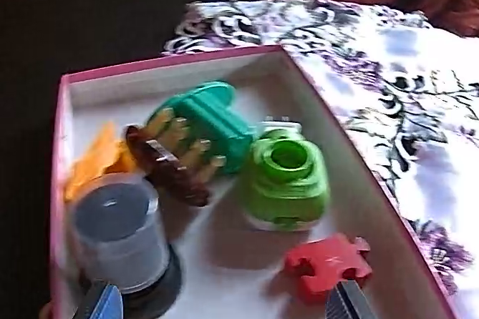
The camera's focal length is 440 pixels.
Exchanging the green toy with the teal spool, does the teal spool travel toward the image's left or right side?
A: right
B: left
A
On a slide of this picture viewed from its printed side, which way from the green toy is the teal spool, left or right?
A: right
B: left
B
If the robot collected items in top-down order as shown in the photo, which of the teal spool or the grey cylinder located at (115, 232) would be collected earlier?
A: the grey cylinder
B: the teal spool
B
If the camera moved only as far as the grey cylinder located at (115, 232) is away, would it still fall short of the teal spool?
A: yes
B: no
A
